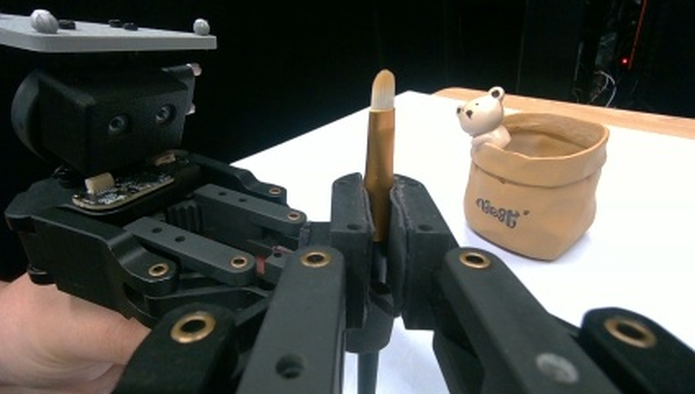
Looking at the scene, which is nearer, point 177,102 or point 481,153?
point 177,102

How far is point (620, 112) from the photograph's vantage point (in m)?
0.438

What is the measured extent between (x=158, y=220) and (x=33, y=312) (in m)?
0.058

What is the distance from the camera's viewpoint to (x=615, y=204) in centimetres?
26.9

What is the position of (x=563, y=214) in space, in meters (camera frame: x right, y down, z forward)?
(0.130, 0.010, 0.213)

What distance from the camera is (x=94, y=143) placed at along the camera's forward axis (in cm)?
11.2

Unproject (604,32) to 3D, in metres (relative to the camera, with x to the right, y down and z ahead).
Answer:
(1.103, -0.706, 1.515)

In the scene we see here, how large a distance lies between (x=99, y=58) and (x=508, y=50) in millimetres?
1412

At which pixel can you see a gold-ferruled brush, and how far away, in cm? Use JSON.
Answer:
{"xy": [379, 156], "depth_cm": 9.3}

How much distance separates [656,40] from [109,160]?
1.894 meters

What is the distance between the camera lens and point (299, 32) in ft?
3.306

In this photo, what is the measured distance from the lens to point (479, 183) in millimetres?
242

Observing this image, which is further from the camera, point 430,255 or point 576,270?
point 576,270

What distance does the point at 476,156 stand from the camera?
0.236 m

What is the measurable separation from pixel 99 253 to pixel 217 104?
89.0 centimetres

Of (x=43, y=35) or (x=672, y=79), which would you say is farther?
(x=672, y=79)

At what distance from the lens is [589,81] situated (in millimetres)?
1576

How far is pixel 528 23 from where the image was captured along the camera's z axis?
120.4cm
